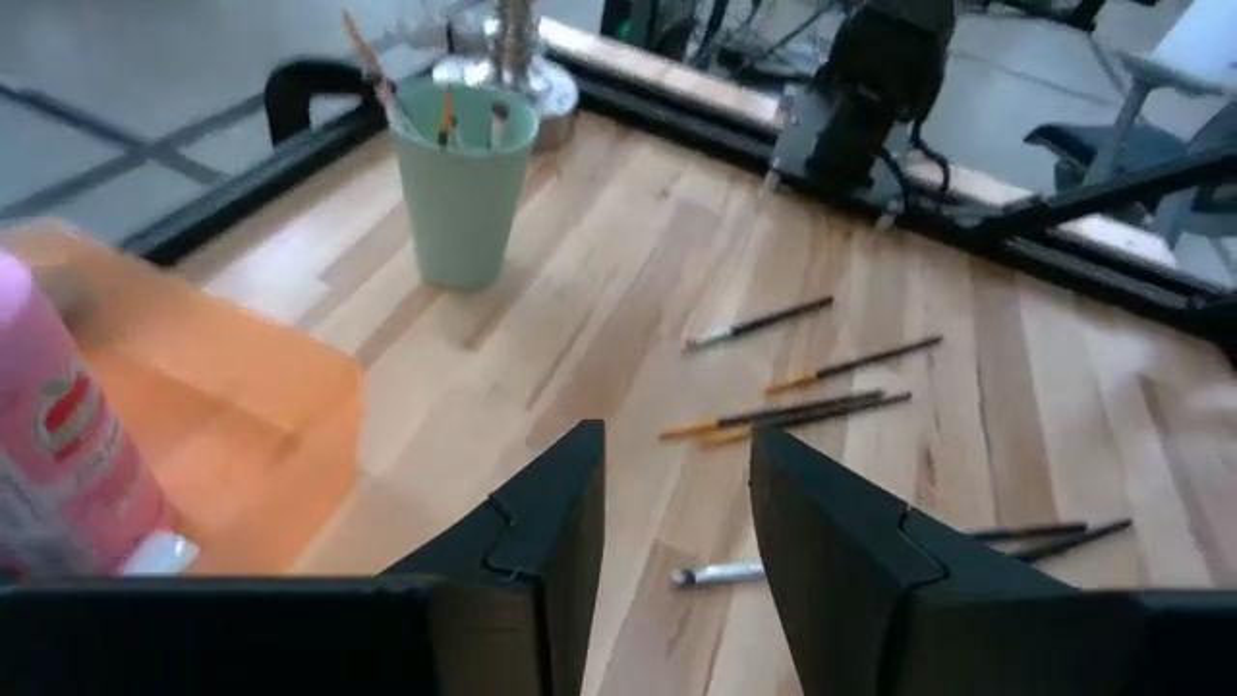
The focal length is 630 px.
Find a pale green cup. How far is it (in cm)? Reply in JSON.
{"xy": [460, 176], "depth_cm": 33.8}
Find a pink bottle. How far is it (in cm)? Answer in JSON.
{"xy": [84, 503], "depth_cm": 21.0}
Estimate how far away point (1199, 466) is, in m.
0.440
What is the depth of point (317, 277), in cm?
39.6
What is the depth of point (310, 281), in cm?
39.2
